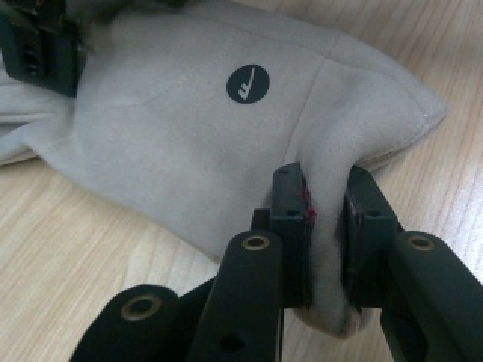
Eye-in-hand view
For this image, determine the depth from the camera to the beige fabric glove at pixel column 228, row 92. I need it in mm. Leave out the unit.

143

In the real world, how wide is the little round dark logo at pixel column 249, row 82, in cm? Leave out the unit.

1.9

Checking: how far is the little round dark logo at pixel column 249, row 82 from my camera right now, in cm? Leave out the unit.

14.3

